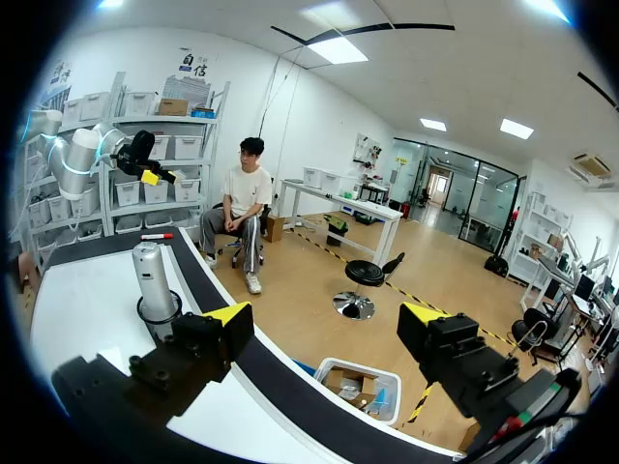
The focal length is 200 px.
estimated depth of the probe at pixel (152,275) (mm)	209
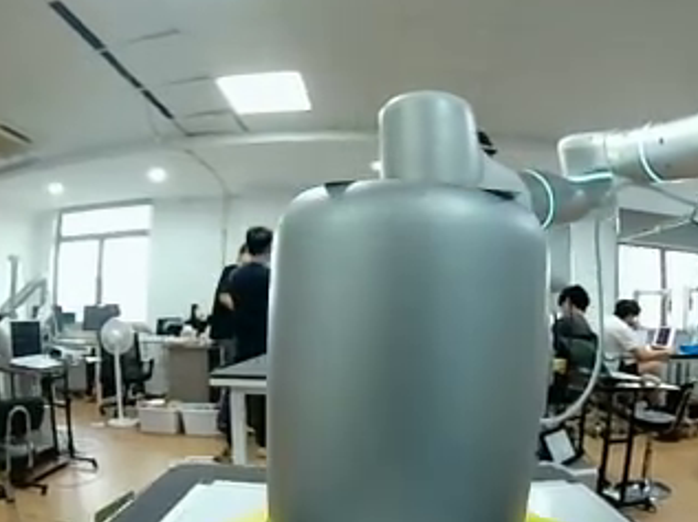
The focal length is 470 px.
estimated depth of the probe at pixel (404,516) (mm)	67
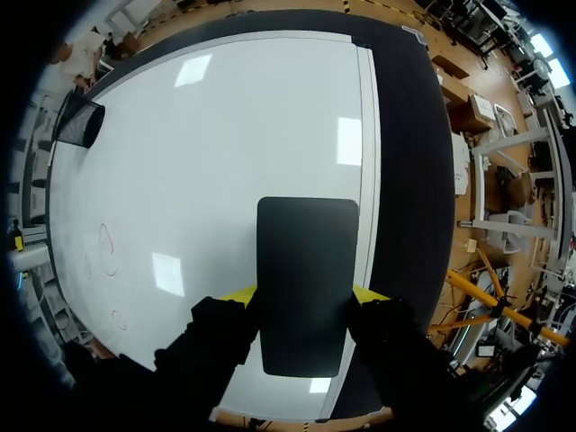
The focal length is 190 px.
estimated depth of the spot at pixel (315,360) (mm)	89
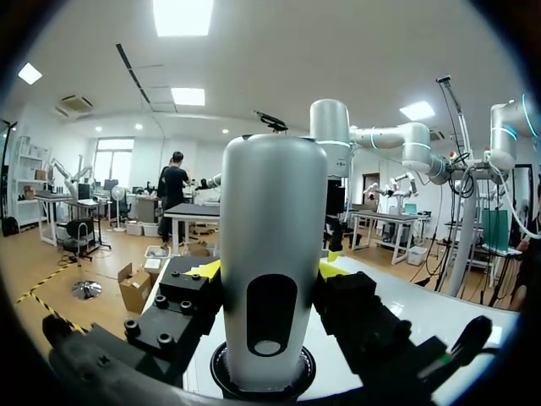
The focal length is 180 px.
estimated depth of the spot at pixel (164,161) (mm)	4446
